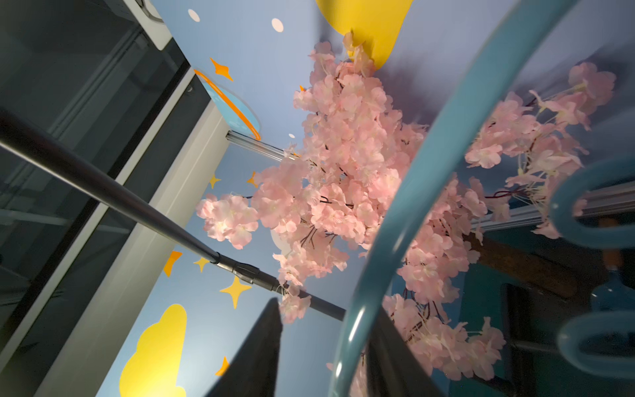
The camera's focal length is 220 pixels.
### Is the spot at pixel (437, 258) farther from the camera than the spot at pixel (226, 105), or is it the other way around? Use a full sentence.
Between the spot at pixel (437, 258) and the spot at pixel (226, 105), the one lying at greater depth is the spot at pixel (226, 105).

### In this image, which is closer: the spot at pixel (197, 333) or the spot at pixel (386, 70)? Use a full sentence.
In the depth comparison of the spot at pixel (197, 333) and the spot at pixel (386, 70), the closer one is the spot at pixel (386, 70).

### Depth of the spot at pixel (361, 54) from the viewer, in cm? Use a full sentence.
From the lens, the spot at pixel (361, 54) is about 33.3 cm away.

